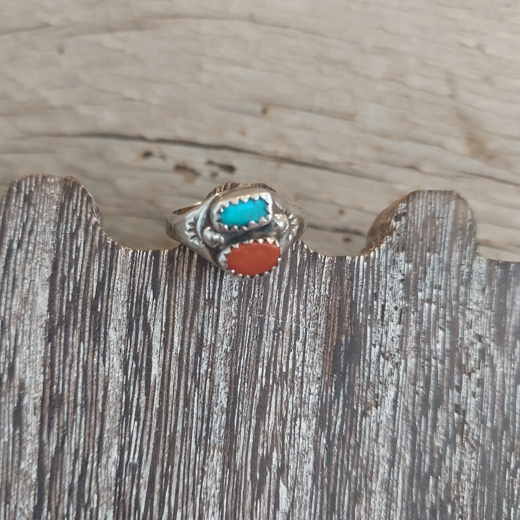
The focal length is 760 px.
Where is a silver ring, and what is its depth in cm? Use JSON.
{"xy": [239, 227], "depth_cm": 10.8}
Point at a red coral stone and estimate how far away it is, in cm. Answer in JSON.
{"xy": [253, 258], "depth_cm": 10.9}
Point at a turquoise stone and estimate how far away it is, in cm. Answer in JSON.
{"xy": [243, 212], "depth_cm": 10.8}
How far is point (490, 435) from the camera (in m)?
0.12
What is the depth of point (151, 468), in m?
0.12
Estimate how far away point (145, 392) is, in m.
0.12
